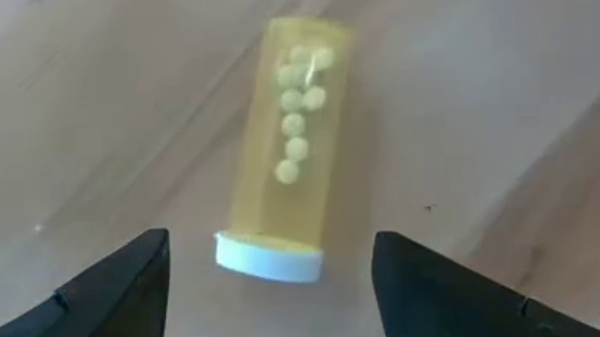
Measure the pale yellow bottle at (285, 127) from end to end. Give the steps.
Real span ≈ 7.3 cm
Endpoints: (265, 277), (300, 18)
Span in pixels = √((300 − 265)² + (277 − 18)²) = 261 px
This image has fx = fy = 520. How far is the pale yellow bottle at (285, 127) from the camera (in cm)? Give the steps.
Distance = focal length × real span ÷ span in pixels = 520 × 7.3 ÷ 261 = 14.5 cm
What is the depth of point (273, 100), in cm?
14.8
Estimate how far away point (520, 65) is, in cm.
14.4
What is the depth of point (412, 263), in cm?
8.9
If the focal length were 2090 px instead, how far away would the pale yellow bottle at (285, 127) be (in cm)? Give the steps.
Distance = focal length × real span ÷ span in pixels = 2090 × 7.3 ÷ 261 = 58.5 cm
